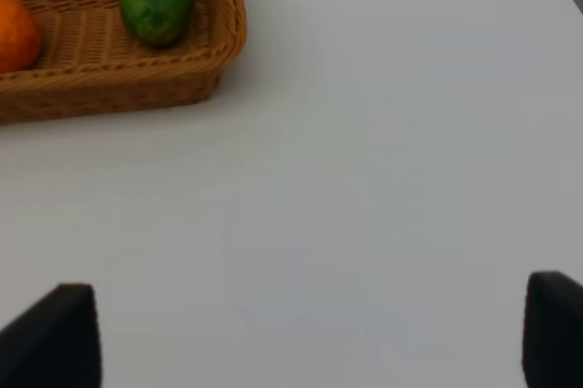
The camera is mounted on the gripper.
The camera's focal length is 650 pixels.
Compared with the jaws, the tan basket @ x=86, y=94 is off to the left.
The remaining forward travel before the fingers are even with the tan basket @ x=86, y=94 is 35 cm.
